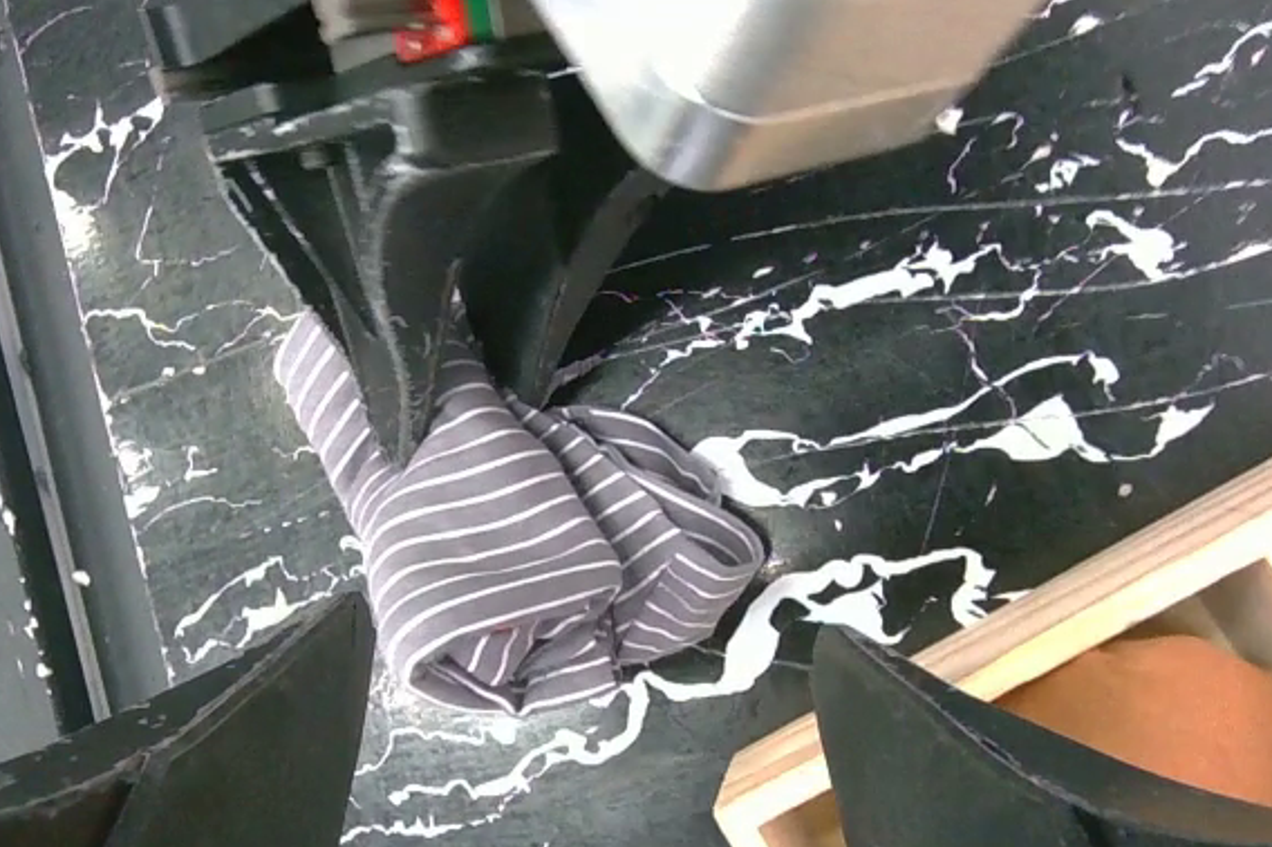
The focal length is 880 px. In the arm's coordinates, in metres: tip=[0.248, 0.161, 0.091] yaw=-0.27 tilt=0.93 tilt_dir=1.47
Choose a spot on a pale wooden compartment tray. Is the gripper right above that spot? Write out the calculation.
Pale wooden compartment tray: pixel (1214, 570)
Where the gripper would land: (650, 617)
Gap right in the image ≈ 0.110 m
Gap up in the image ≈ 0.011 m
Image right, in the arm's axes = (cos(yaw), sin(yaw)) = (cos(-0.27), sin(-0.27)) = (0.964, -0.267)
Image up, in the arm's axes = (-sin(yaw), cos(yaw)) = (0.267, 0.964)
Move = gap right * image right + gap up * image up = 0.110 * (0.964, -0.267) + 0.011 * (0.267, 0.964) = (0.109, -0.019) m
Target = tip + move = (0.248, 0.161) + (0.109, -0.019) = (0.357, 0.142) m
Length of the move = sqrt(0.109^2 + (-0.019)^2) = 0.111 m
Lined up (within 0.02 m)? 0.111 >= 0.02, so no
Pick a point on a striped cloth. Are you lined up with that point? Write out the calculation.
Striped cloth: pixel (552, 547)
Where the gripper would land: (650, 617)
Gap right in the image ≈ -0.018 m
Gap up in the image ≈ 0.017 m
Image right, in the arm's axes = (cos(yaw), sin(yaw)) = (cos(-0.27), sin(-0.27)) = (0.964, -0.267)
Image up, in the arm's axes = (-sin(yaw), cos(yaw)) = (0.267, 0.964)
Move = gap right * image right + gap up * image up = -0.018 * (0.964, -0.267) + 0.017 * (0.267, 0.964) = (-0.013, 0.021) m
Target = tip + move = (0.248, 0.161) + (-0.013, 0.021) = (0.235, 0.182) m
Length of the move = sqrt((-0.013)^2 + 0.021^2) = 0.025 m
Lined up (within 0.02 m)? 0.025 >= 0.02, so no
